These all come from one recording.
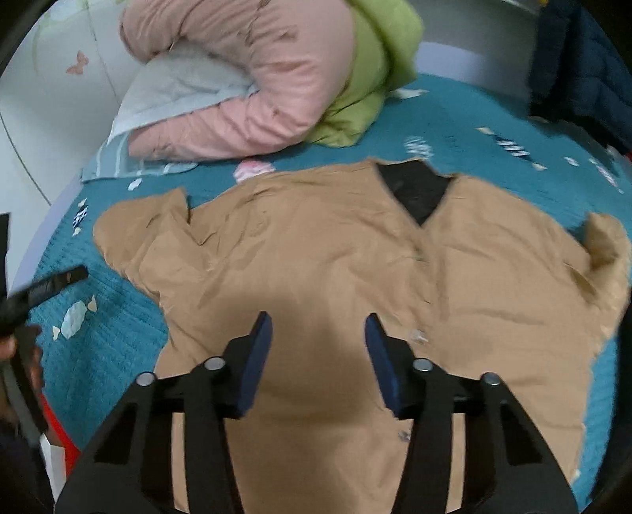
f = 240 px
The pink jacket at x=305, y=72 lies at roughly 10.0 inches from the camera.
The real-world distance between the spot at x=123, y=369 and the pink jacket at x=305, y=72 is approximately 17.4 inches.
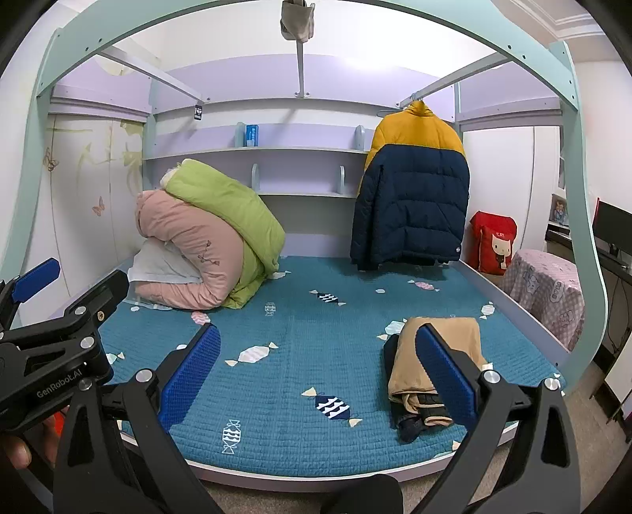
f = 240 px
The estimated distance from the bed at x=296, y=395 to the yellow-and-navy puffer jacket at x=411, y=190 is 36.7 inches.
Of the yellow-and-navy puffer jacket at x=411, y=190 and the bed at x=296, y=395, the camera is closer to the bed.
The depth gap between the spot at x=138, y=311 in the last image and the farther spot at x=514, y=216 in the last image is 24.0 inches.
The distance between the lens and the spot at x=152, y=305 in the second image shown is 32.6 inches.
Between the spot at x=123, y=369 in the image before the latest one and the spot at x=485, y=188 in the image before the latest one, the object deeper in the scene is the spot at x=485, y=188 in the image before the latest one.
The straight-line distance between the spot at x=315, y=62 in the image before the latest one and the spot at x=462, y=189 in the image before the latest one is 10.2 inches.
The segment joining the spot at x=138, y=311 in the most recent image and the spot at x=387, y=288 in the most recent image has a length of 43.5 inches.
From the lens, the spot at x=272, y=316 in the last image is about 34.2 inches away.
